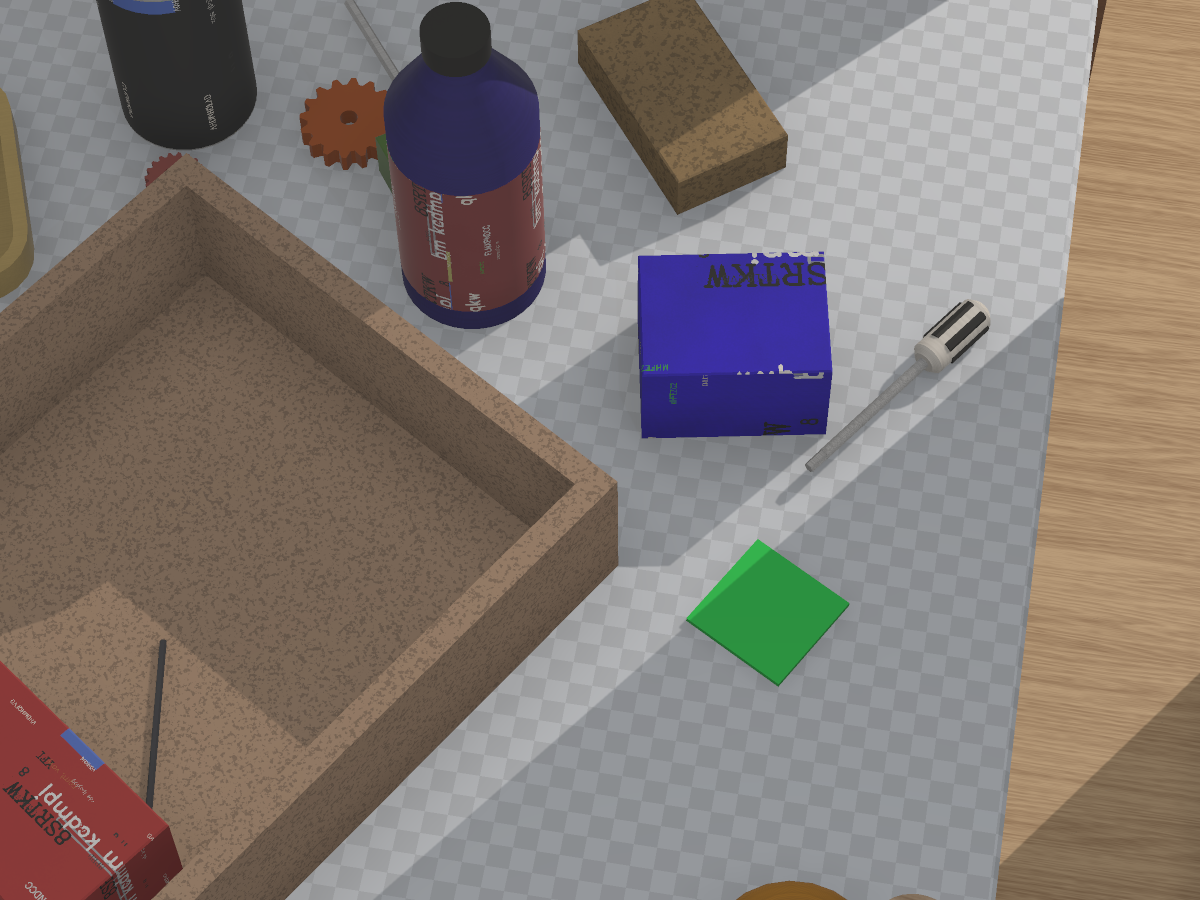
Question: I'd like the distance from the camera to the box at pixel <733, 345>.
[A] 0.6 metres
[B] 0.9 metres
[C] 1.3 metres
Answer: C

Question: the depth at the bottle at pixel <466, 174>?
[A] 2.0 metres
[B] 1.3 metres
Answer: B

Question: the depth at the spot at <494, 662>?
[A] 0.5 metres
[B] 1.3 metres
[C] 2.0 metres
[D] 0.8 metres
Answer: B

Question: Which lies at the greater depth: the spot at <645, 153> or the spot at <379, 691>?
[A] the spot at <379, 691>
[B] the spot at <645, 153>
Answer: B

Question: Estimate the distance between the camera and the spot at <151, 475>.
[A] 0.6 metres
[B] 1.4 metres
Answer: B

